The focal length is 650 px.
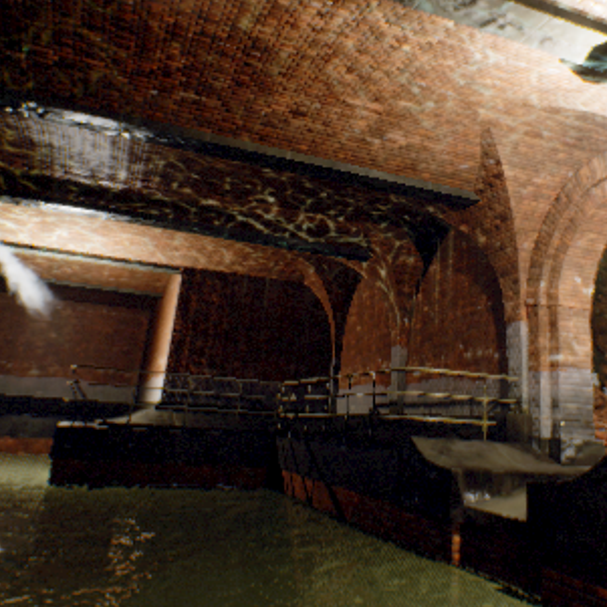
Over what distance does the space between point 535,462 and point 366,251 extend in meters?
7.23

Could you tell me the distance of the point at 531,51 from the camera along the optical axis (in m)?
6.70

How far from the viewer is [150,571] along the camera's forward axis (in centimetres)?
1618

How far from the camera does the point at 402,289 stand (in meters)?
15.7

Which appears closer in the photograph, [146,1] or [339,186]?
[146,1]

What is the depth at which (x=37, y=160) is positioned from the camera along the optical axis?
12.6 metres

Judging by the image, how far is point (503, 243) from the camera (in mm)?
11258

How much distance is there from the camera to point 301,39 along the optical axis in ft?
24.6

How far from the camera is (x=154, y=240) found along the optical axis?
59.1 feet

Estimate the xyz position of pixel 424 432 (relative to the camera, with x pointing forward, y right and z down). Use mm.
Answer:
(13567, 2548, 2542)

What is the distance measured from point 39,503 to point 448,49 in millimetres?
22766

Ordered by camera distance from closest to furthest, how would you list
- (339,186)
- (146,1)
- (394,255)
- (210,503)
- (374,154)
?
1. (146,1)
2. (374,154)
3. (339,186)
4. (394,255)
5. (210,503)

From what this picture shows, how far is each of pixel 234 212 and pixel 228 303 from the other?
5.78m

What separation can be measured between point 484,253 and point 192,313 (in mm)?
9989

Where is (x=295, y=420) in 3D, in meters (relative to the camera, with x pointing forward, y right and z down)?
(19.55, -0.09, 3.19)

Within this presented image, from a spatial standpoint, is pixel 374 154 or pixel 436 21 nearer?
pixel 436 21

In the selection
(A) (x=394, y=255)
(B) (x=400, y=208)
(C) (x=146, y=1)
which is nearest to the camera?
(C) (x=146, y=1)

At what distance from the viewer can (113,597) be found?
1592cm

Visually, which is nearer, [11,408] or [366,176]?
[366,176]

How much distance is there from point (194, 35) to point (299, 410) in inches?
538

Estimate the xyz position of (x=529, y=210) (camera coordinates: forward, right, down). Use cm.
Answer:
(1067, 393, -162)

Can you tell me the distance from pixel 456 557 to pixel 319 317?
480 inches

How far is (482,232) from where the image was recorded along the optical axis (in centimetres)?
1165
